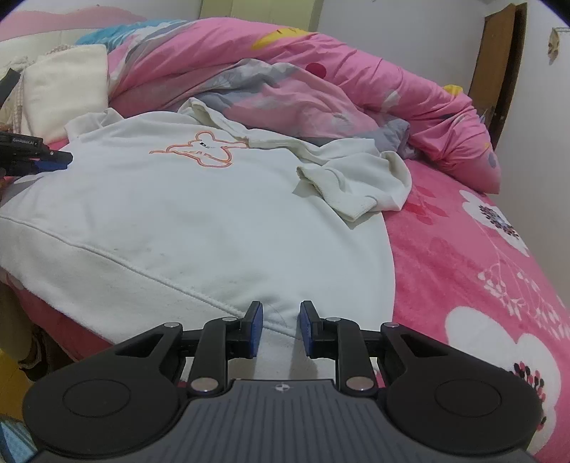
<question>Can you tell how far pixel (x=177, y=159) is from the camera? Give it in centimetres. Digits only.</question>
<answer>32.9</answer>
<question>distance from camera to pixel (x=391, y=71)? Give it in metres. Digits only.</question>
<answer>0.535</answer>
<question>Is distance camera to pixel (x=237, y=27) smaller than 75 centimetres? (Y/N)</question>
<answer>Y</answer>
